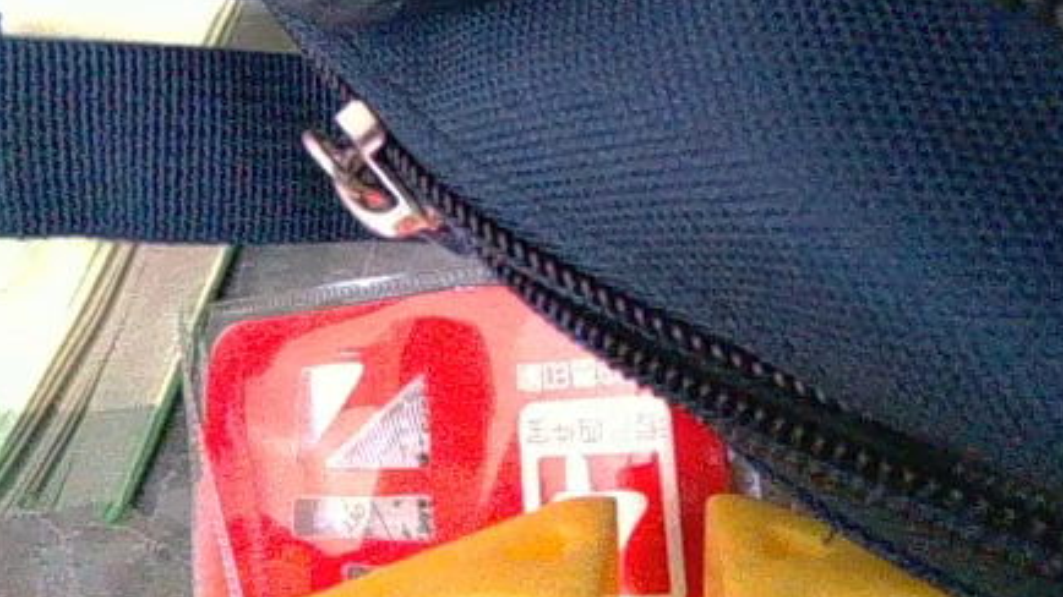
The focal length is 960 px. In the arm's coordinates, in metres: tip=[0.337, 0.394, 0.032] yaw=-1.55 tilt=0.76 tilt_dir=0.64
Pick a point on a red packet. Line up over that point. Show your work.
Red packet: pixel (368, 431)
Going straight down, the gripper lands at: (694, 529)
Error right in the picture ≈ -0.042 m
Error up in the picture ≈ 0.009 m
Picture right, in the arm's axes = (cos(yaw), sin(yaw)) = (cos(-1.55), sin(-1.55)) = (0.021, -1.000)
Picture up, in the arm's axes = (-sin(yaw), cos(yaw)) = (1.000, 0.021)
Move = error right × picture right + error up × picture up = -0.042 × (0.021, -1.000) + 0.009 × (1.000, 0.021) = (0.008, 0.042) m
New position = tip + move = (0.337, 0.394) + (0.008, 0.042) = (0.345, 0.436) m
Distance to move = √(0.008² + 0.042²) = 0.043 m
Lined up before the move (within 0.02 m)? 0.043 ≥ 0.02, so no
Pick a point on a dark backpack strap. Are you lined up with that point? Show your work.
Dark backpack strap: pixel (128, 140)
Going straight down, the gripper lands at: (694, 529)
Error right in the picture ≈ -0.061 m
Error up in the picture ≈ 0.042 m
Picture right, in the arm's axes = (cos(yaw), sin(yaw)) = (cos(-1.55), sin(-1.55)) = (0.021, -1.000)
Picture up, in the arm's axes = (-sin(yaw), cos(yaw)) = (1.000, 0.021)
Move = error right × picture right + error up × picture up = -0.061 × (0.021, -1.000) + 0.042 × (1.000, 0.021) = (0.041, 0.062) m
New position = tip + move = (0.337, 0.394) + (0.041, 0.062) = (0.378, 0.456) m
Distance to move = √(0.041² + 0.062²) = 0.074 m
Lined up (within 0.02 m)? 0.074 ≥ 0.02, so no
